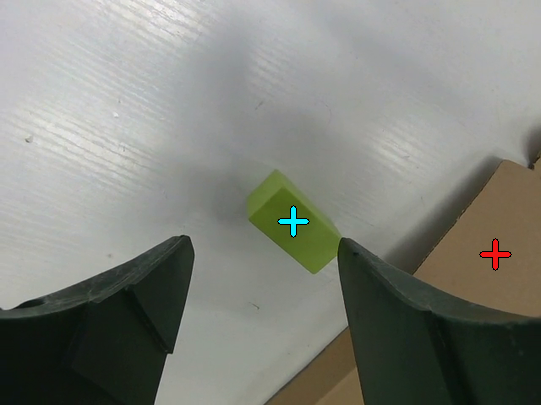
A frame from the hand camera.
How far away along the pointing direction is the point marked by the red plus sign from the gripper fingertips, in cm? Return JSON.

{"value_cm": 2.2}

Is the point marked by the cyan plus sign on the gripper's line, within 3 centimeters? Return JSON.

{"value": true}

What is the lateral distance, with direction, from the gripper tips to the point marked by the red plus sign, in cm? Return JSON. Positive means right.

{"right_cm": 13.8}

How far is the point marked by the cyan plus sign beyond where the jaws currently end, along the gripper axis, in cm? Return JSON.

{"value_cm": 1.5}

